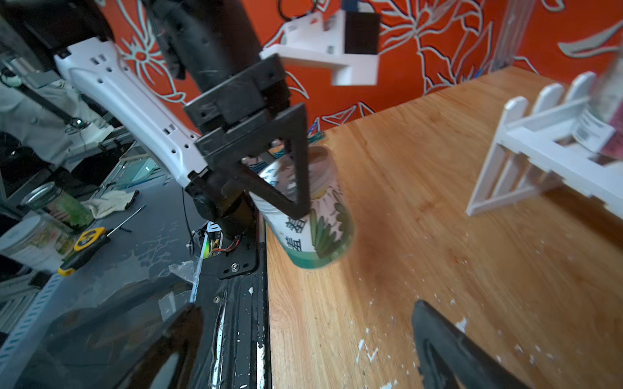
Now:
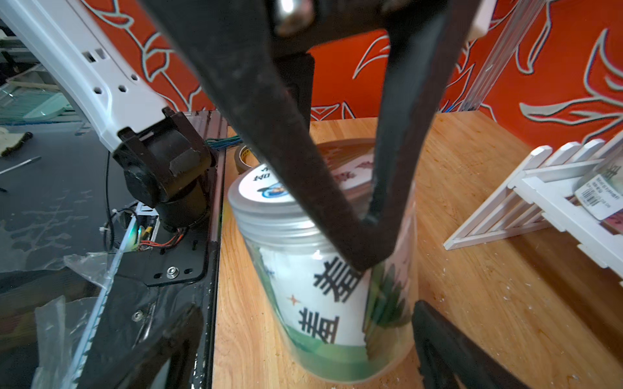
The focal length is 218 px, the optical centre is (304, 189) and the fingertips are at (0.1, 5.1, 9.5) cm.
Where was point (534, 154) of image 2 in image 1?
[508, 107]
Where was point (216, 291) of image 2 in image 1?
[267, 277]
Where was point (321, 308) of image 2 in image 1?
[296, 236]
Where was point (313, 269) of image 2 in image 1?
[284, 220]
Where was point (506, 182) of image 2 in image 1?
[495, 139]
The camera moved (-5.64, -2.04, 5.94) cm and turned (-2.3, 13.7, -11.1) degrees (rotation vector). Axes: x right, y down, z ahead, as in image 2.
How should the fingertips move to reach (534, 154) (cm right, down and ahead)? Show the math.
In image 1: (508, 107)
Lens distortion: small
With the camera's turn undone = (508, 107) rotated by (2.3, -13.7, 11.1) degrees = (439, 142)
Parallax in x = 439 - 534 = -95 px
Pixels from centre = 439 - 304 = 135 px
Depth = (focal length × move right - pixels from centre × move ahead) / parallax = (218 × (-5.64) - 135 × 5.94) / (-95) = (-1229.52 - 801.9) / (-95) = -2031.42 / (-95) = 21.4 cm
Right of the camera ≈ 22.7 cm
Down from the camera ≈ -3.2 cm
From the fingertips = (right, down, depth) - fingertips = (22.7, -3.2, 21.4) - (0.1, 5.1, 9.5) = (22.6, -8.3, 11.9) cm
Would the fingertips close on that exact spot? no
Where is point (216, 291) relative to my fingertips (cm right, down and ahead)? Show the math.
In image 1: (267, 277)
Lens distortion: small
With the camera's turn undone = (267, 277) rotated by (2.3, -13.7, 11.1) degrees = (194, 259)
Parallax in y = 259 - 291 = -32 px
Pixels from centre = 259 - 189 = 70 px
Depth = (focal length × move down - pixels from centre × move ahead) / parallax = (218 × (-2.04) - 70 × 5.94) / (-32) = (-444.72 - 415.8) / (-32) = -860.52 / (-32) = 26.9 cm
Right of the camera ≈ -10.9 cm
Down from the camera ≈ 11.7 cm
From the fingertips = (right, down, depth) - fingertips = (-10.9, 11.7, 26.9) - (0.1, 5.1, 9.5) = (-11.0, 6.6, 17.4) cm
Would the fingertips close on that exact spot? no
